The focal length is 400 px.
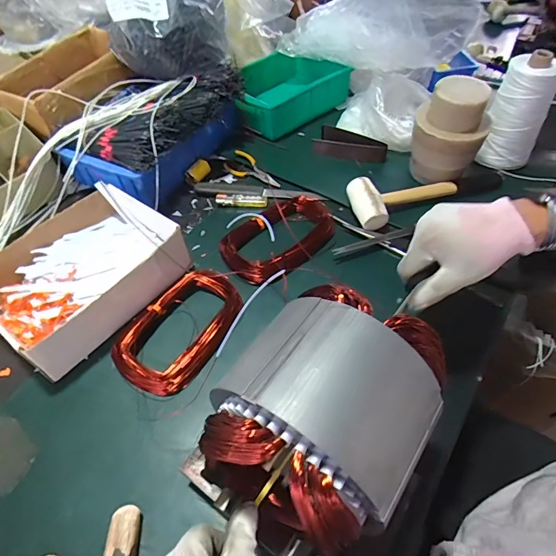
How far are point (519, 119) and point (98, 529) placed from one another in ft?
2.645

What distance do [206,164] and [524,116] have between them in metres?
0.539

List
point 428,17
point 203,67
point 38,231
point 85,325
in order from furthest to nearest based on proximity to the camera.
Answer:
point 428,17
point 203,67
point 38,231
point 85,325

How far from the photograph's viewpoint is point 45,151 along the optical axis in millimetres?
683

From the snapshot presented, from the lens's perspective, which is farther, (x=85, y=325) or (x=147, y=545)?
(x=85, y=325)

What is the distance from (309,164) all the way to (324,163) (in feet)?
0.094

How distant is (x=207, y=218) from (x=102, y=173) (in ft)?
0.613

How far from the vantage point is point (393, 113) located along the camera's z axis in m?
0.799

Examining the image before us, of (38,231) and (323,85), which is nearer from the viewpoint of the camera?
(38,231)

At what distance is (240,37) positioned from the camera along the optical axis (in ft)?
2.964

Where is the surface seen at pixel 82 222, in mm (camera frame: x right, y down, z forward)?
(-298, -84, 615)

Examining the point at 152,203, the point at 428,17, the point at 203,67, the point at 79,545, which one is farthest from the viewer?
the point at 428,17

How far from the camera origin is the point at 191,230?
0.666 m

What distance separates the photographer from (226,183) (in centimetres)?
73.3

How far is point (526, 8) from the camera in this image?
1185 millimetres

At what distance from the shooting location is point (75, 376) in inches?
19.83

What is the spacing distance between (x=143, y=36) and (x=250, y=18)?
32.5 centimetres

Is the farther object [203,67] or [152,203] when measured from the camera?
[203,67]

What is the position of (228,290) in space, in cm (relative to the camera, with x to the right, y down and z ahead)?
(-6.8, 1.7, 55.8)

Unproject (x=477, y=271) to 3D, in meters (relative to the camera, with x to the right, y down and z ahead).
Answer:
(0.195, -0.006, 0.394)

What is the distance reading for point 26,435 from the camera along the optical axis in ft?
1.524

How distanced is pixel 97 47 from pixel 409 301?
89.4cm

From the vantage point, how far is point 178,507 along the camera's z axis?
412mm
